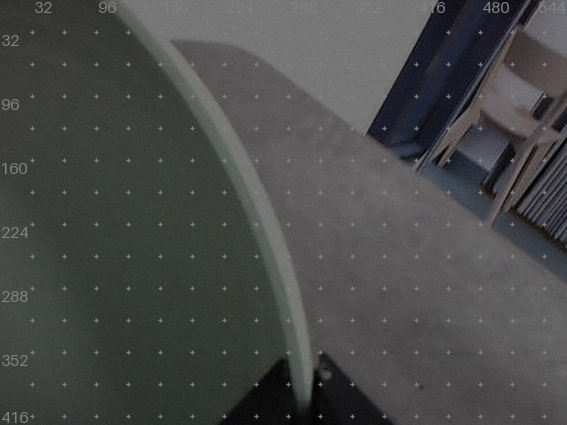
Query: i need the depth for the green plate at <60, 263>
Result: Roughly 16.7 cm.
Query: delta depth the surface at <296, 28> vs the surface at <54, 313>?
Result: Roughly 90.0 cm.
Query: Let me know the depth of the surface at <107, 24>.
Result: Roughly 13.3 cm.
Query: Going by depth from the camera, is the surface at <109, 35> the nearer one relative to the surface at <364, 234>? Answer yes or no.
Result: Yes.
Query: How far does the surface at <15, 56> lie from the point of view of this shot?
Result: Roughly 15.2 cm.
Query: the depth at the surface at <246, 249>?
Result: Roughly 13.5 cm.
